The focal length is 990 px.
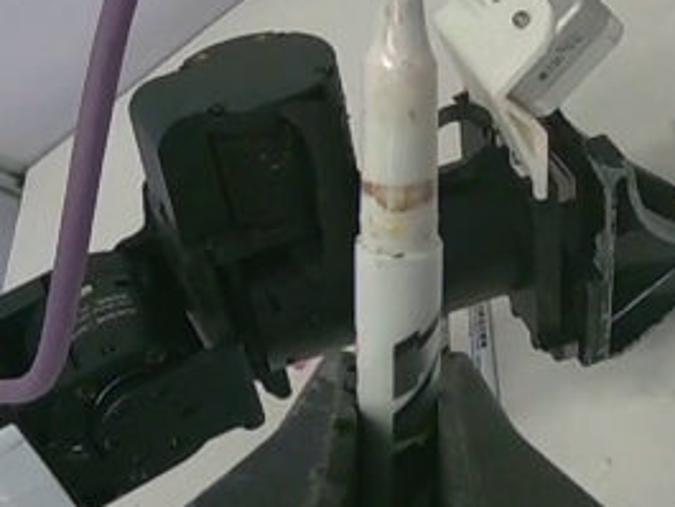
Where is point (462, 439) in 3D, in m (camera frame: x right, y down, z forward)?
(0.013, 0.020, 0.105)

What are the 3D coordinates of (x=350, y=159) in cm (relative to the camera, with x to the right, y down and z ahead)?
(0.5, -3.2, 33.6)

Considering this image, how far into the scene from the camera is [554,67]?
0.318 m

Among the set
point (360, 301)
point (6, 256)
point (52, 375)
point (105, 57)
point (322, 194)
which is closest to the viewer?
point (360, 301)

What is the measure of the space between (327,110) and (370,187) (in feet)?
0.700

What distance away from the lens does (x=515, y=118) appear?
1.075 feet

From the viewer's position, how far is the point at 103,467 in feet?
1.125

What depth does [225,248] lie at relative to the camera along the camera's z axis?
331 millimetres

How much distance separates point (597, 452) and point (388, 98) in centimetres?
36.8

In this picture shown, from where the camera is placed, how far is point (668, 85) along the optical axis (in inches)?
19.13

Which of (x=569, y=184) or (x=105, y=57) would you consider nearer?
(x=105, y=57)

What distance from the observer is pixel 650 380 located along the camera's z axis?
43.3 centimetres

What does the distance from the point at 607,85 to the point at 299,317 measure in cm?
25.3

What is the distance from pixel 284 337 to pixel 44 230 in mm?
701

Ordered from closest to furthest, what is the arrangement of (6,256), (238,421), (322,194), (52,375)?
(52,375), (322,194), (238,421), (6,256)

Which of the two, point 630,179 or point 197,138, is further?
point 630,179

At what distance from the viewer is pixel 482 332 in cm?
51.0

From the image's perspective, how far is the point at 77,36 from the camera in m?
0.954

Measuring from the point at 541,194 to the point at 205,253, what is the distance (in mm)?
117

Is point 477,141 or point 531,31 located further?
point 477,141

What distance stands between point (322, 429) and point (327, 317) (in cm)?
24.8

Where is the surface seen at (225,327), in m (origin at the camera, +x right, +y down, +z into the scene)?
(-0.038, 0.025, 0.343)

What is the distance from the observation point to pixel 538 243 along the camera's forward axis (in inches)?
14.01
